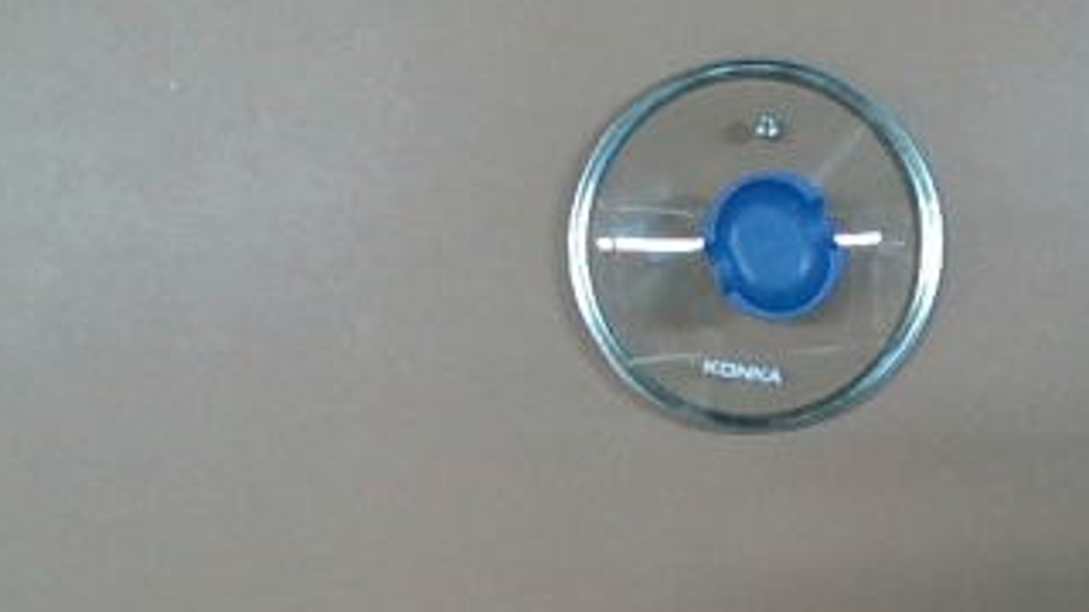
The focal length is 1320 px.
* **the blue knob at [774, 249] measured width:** 2.1 in.
